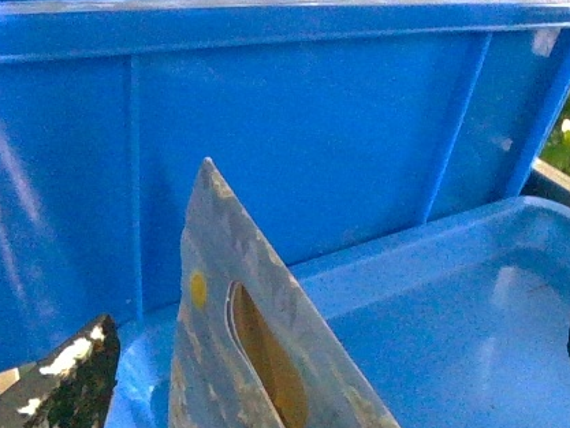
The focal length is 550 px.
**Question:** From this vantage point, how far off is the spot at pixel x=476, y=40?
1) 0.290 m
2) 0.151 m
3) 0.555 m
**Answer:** 1

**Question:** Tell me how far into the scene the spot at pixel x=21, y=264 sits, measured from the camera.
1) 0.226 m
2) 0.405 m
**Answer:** 1

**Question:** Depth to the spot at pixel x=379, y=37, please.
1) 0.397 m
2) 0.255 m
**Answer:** 2

